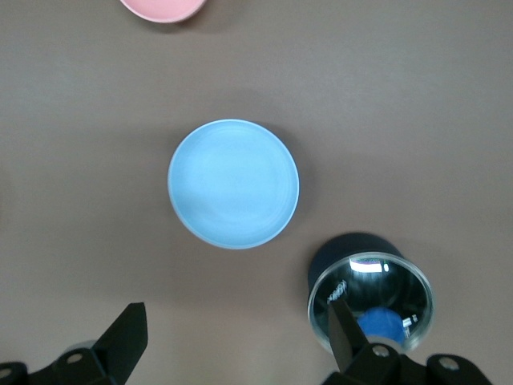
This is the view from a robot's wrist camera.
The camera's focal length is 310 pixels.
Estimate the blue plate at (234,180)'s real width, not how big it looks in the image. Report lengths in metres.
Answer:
approximately 0.195 m
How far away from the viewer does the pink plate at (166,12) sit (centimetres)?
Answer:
approximately 41.9 cm
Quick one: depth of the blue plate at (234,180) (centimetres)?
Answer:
approximately 48.1 cm
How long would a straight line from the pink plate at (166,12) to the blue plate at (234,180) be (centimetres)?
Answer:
approximately 25.0 cm
